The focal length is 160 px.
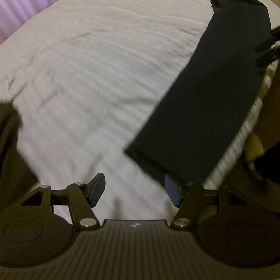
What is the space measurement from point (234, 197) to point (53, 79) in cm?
40.4

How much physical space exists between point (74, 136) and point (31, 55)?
43.8 centimetres

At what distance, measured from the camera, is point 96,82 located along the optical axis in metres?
0.291

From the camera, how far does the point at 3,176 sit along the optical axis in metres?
0.199

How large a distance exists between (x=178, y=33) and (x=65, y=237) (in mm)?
423

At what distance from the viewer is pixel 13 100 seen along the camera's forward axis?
1.045ft

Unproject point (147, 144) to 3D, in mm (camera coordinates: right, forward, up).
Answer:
(11, 234, -6)

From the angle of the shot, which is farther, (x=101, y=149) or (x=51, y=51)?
(x=51, y=51)

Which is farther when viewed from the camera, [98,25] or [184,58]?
[98,25]

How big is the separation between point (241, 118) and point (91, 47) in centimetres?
37.9

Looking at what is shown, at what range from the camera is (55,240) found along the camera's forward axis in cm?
4.6

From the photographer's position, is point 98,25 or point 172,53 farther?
point 98,25

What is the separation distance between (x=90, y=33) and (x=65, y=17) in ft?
1.077

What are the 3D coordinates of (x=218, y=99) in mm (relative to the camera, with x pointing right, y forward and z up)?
(130, 238, 66)

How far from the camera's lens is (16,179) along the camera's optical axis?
205mm

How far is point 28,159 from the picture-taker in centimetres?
23.2

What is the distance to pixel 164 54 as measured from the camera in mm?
294

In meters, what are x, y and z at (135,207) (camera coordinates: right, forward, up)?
(-0.005, 0.202, -0.089)

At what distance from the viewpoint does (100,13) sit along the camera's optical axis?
0.457 metres

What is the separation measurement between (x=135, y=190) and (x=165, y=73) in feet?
0.681

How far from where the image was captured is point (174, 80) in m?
0.265
